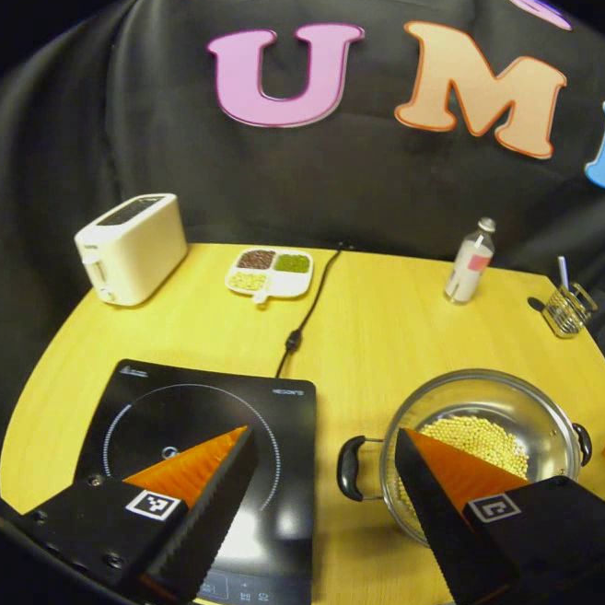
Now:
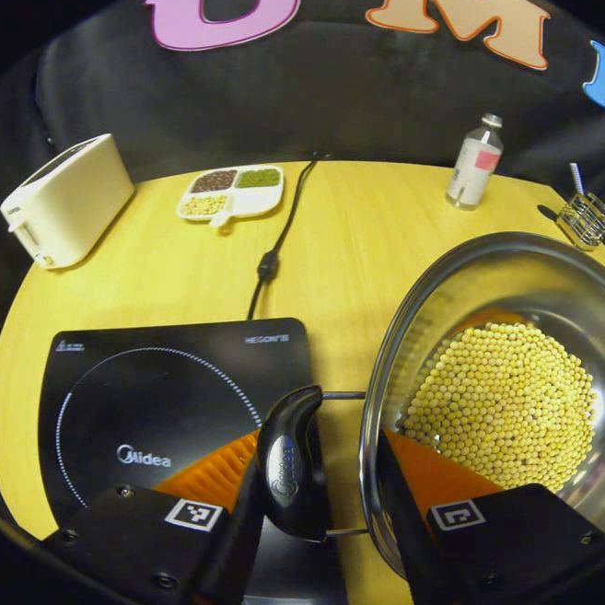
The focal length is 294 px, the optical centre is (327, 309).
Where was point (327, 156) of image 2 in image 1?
[350, 247]
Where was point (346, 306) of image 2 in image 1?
[348, 381]
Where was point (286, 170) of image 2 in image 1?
[316, 259]
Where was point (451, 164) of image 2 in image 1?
[452, 260]
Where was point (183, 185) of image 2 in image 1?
[231, 257]
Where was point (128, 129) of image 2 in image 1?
[187, 187]
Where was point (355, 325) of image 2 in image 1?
[353, 397]
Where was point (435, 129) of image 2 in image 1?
[442, 225]
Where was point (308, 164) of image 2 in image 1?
[334, 254]
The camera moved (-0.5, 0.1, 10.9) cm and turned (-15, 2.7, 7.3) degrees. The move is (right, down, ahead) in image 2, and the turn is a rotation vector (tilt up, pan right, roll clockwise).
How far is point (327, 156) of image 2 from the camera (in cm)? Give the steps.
Same point in image 1: (350, 247)
Lens distortion: too large to triangulate
Estimated depth ≈ 49.3 cm
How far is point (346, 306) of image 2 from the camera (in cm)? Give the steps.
Same point in image 1: (348, 381)
Lens distortion: too large to triangulate
Estimated depth ≈ 31.4 cm
